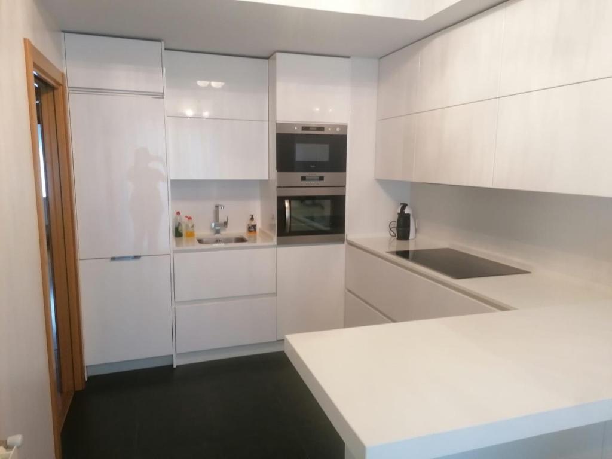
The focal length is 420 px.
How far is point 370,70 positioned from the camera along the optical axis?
11.1 feet

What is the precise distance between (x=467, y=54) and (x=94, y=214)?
102 inches

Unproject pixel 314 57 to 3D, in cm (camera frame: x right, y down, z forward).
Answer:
(7, -131, 321)

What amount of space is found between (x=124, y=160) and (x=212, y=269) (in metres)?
0.99

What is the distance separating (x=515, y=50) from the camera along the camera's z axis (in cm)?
207

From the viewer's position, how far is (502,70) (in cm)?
215

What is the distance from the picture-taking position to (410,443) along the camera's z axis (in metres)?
0.79

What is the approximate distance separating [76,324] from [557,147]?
119 inches

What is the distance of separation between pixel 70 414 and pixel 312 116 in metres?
2.62

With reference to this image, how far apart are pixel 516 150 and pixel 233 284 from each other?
2140mm

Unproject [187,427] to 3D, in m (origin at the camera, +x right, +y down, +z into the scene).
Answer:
(-0.70, 1.18, 2.50)

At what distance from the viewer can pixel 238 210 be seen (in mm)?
3760

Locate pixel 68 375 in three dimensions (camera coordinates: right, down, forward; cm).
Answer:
(-161, 98, 285)

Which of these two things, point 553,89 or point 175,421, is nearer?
point 553,89

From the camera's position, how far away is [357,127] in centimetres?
342

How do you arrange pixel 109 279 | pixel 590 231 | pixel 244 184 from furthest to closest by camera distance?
pixel 244 184 → pixel 109 279 → pixel 590 231

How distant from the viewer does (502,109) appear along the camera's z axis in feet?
7.11

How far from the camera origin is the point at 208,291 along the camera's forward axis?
10.5ft

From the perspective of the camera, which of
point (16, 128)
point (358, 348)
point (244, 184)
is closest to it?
point (358, 348)

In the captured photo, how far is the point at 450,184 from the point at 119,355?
2589 mm

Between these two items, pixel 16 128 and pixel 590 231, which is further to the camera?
pixel 590 231

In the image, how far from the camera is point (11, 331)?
1.51 m

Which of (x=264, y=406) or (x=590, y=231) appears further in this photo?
(x=264, y=406)
